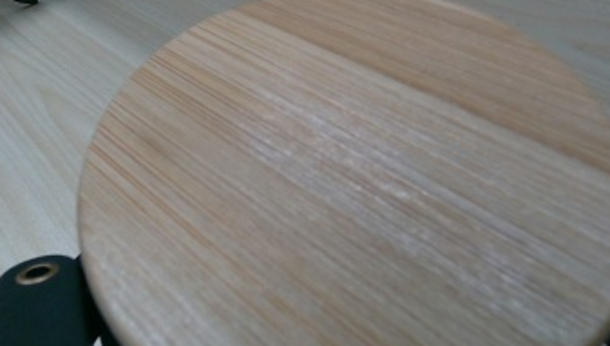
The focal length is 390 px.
For the log: distance between the surface at (47, 154) and the surface at (509, 20)? I need it in centimetres.
22.6 cm
Given the surface at (149, 2) and the surface at (31, 73), return the one farther from the camera.
The surface at (149, 2)
What is the depth value of the surface at (509, 20)? I need it in centimetres.
19.8 cm
Does the camera see the surface at (47, 154) from a shorter distance than the surface at (178, 20)? Answer yes or no.
Yes
Can you tell how far the surface at (53, 51) is from the camera? I need it in centimetres.
20.6 cm
